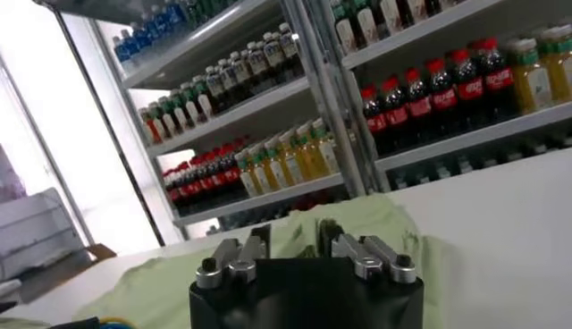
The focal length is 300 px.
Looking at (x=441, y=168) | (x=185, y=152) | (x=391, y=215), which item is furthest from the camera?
(x=185, y=152)

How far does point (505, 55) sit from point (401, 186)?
52.6cm

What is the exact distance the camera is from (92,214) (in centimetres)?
280.0

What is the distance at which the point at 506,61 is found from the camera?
0.879 metres

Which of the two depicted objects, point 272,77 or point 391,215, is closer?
point 391,215

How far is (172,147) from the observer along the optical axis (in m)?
1.378

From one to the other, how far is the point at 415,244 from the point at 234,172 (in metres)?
1.014

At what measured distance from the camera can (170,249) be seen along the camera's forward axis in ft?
2.177

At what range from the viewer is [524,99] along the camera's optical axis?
2.737ft

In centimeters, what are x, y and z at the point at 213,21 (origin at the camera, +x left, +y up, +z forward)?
(28.8, 55.6, 111.7)

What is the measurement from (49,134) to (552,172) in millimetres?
3480

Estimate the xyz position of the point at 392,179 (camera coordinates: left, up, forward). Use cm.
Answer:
(-41.3, -4.5, 118.1)

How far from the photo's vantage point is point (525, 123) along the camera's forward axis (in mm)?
814

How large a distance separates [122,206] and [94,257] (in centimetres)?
76.9

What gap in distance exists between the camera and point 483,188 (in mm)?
365

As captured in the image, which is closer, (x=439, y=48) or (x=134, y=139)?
(x=439, y=48)

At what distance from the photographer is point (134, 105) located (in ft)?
7.246

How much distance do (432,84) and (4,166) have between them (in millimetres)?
3841

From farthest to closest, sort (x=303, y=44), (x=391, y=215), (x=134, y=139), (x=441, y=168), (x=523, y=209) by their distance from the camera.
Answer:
(x=134, y=139), (x=441, y=168), (x=303, y=44), (x=391, y=215), (x=523, y=209)

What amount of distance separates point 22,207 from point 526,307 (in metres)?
3.737

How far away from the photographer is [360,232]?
1.235ft

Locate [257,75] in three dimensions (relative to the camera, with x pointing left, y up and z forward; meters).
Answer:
(0.121, 0.356, 1.144)

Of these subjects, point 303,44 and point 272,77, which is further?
point 272,77
